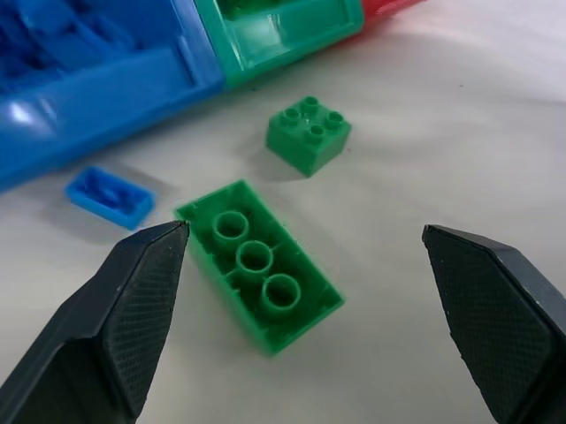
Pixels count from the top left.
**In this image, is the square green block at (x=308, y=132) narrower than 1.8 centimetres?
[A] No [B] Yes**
[A]

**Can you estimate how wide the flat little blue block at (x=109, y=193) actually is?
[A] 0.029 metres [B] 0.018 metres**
[B]

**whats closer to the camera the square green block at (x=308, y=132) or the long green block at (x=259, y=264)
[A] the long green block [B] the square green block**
[A]

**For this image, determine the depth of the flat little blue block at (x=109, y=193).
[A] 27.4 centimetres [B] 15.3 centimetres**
[B]

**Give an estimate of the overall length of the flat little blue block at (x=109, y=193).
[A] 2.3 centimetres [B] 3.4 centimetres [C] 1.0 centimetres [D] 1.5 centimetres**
[B]

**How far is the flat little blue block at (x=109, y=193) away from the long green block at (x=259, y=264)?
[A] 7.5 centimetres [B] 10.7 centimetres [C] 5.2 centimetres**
[A]

